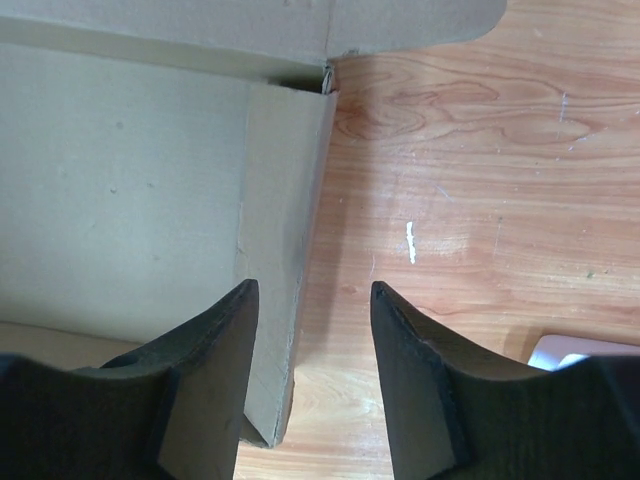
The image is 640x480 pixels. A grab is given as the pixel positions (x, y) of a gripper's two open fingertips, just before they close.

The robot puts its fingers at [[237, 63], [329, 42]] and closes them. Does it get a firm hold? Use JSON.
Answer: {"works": false, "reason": "misses"}

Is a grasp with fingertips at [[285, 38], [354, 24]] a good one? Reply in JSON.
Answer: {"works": false, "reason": "misses"}

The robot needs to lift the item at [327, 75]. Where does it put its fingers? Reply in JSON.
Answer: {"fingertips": [[301, 87], [356, 72]]}

